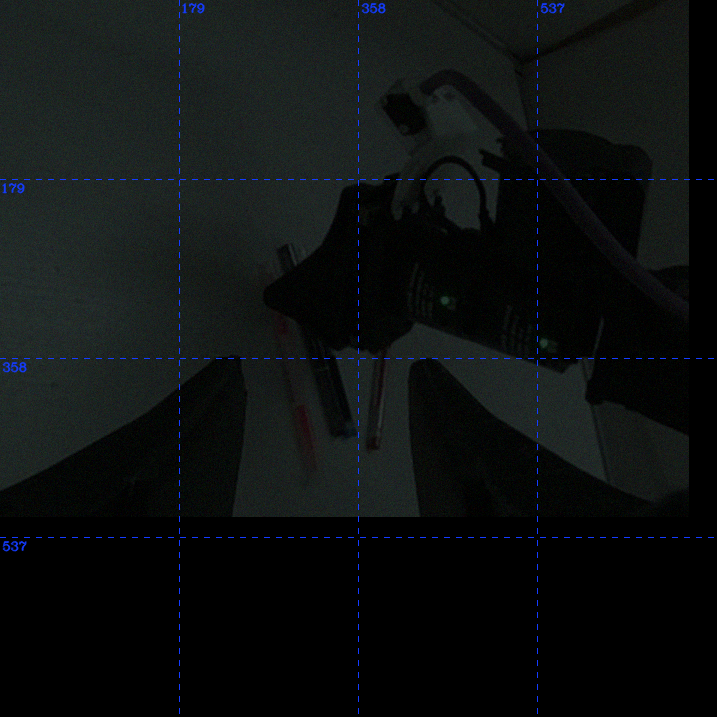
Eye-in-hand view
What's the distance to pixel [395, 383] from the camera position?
56.4 cm.

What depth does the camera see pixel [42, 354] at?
36.1 cm.

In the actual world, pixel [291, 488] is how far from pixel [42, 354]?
18.0 cm.

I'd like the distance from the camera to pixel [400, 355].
58.1 cm.

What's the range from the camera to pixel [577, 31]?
100.2 cm.

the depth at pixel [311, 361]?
50.1 cm.

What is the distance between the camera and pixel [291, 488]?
45.1 cm.

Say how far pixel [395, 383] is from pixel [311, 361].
9.4 cm.

